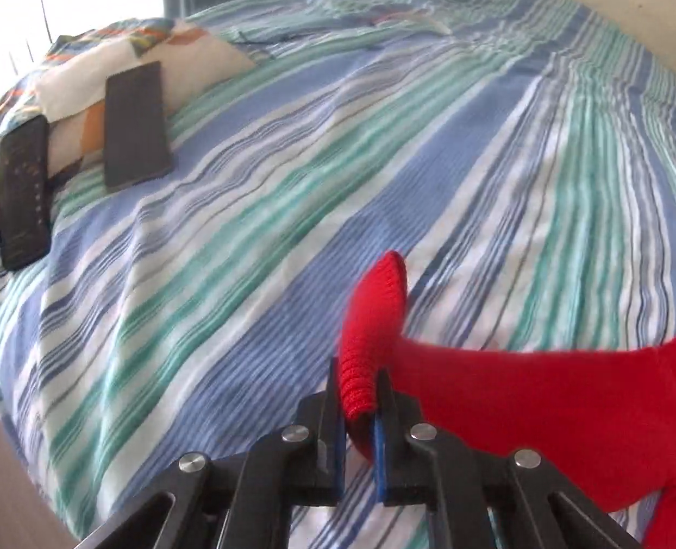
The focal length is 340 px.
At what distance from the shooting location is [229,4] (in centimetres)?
55.6

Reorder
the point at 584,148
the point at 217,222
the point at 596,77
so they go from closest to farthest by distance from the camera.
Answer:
the point at 217,222 < the point at 584,148 < the point at 596,77

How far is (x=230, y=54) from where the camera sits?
1.118 feet

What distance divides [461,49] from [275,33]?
0.325 metres

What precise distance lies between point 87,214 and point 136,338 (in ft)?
0.474

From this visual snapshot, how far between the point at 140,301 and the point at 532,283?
0.262 metres

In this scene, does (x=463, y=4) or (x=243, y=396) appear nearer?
(x=243, y=396)

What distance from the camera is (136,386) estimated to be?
154mm

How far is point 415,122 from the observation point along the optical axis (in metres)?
0.308

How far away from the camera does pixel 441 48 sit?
458 millimetres

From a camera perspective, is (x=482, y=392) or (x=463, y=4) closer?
(x=482, y=392)

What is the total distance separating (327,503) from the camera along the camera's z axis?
0.208 ft

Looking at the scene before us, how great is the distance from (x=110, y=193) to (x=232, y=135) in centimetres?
12.6

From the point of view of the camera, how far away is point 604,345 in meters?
0.186

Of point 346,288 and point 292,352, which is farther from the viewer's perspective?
point 346,288

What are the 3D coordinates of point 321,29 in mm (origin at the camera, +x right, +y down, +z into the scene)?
(-34, -434, 477)

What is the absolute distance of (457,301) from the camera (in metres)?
0.200

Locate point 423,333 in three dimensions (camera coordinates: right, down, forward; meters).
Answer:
(0.050, 0.034, 0.188)

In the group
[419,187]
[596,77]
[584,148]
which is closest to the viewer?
[419,187]

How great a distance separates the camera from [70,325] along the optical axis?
0.558ft

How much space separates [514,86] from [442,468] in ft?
1.765

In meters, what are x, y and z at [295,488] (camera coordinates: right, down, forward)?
(-0.010, 0.047, 0.062)

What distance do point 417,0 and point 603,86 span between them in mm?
567
